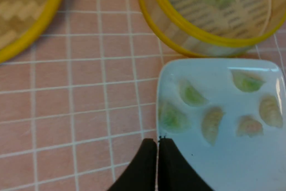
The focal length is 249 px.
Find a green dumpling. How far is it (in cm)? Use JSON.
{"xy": [172, 119], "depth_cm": 35.7}
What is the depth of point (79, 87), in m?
0.361
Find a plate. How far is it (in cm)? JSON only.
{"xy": [237, 163], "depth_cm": 39.6}
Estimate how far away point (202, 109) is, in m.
0.401
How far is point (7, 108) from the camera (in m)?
0.328
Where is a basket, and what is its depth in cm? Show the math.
Pixel: (196, 41)
Edge pixels: (148, 24), (282, 24)
Size in the image = 282 − 148 = 134 px
Physical size ≈ 21.9 cm
Depth = focal length × physical size / size in the image = 249 × 21.9 / 134 = 40.7 cm
